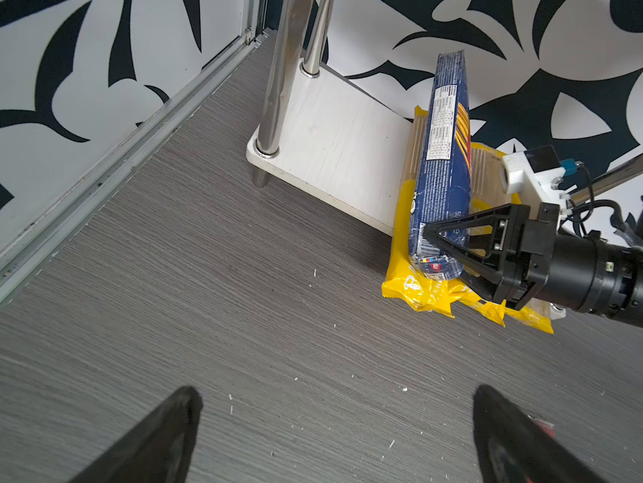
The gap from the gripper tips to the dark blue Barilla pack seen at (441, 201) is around two hundred thirty-two millimetres.
